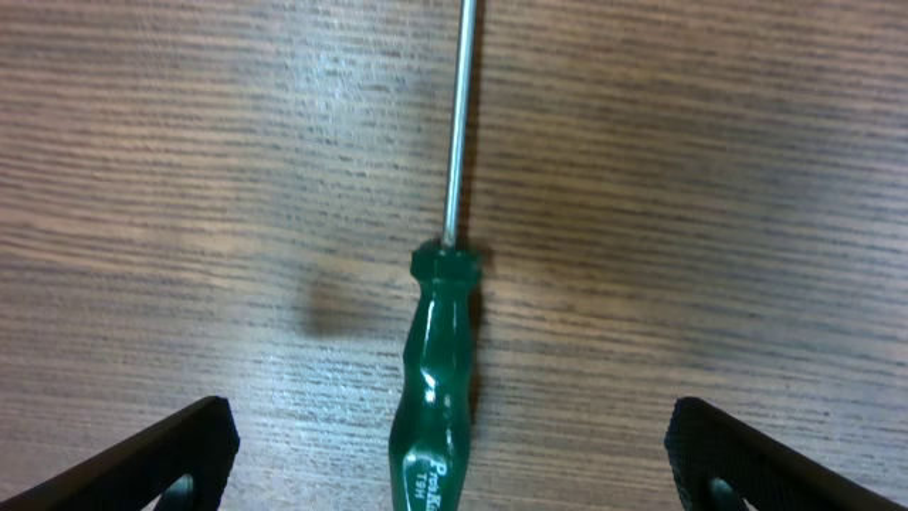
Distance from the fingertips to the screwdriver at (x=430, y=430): one centimetre.
